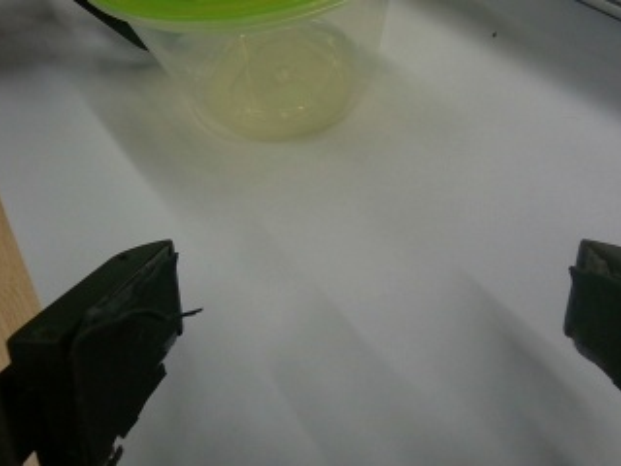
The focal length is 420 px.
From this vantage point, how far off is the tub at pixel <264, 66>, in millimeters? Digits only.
188
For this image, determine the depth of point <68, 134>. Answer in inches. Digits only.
7.3
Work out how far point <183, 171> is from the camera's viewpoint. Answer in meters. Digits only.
0.165
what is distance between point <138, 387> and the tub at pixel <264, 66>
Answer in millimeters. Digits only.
152
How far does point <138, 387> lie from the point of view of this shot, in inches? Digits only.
2.9
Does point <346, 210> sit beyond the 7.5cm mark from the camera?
Yep
